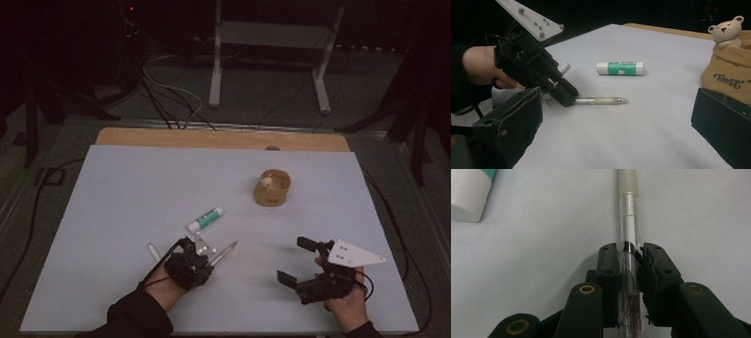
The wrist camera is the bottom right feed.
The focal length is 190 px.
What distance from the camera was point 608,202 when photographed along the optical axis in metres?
0.118

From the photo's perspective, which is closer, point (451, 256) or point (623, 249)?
point (623, 249)

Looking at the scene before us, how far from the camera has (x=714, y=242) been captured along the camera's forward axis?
109mm

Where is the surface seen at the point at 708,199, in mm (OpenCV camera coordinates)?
(68, -34, 116)

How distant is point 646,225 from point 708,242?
1.47 inches

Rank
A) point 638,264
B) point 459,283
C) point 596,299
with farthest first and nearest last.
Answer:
point 459,283 > point 638,264 > point 596,299

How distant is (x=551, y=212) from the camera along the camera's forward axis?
117 mm

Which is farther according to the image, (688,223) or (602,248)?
(688,223)

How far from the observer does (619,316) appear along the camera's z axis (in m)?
0.084

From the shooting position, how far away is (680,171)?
122mm

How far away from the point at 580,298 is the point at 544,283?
49mm

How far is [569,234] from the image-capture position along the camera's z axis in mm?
113

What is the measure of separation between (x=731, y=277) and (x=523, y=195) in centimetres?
13.2

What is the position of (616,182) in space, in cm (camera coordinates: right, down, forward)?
(1.0, -4.5, 12.2)

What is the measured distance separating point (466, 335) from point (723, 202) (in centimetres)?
16.4

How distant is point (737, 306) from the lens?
0.324 ft

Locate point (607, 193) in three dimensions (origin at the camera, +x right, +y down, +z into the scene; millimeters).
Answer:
(4, -38, 120)

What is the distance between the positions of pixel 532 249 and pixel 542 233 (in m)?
0.011

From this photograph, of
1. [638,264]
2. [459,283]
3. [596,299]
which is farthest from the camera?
[459,283]

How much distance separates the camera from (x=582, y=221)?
11.5cm

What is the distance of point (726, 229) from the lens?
11.0 cm

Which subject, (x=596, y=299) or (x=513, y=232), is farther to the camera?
(x=513, y=232)

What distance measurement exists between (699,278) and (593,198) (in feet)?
0.256
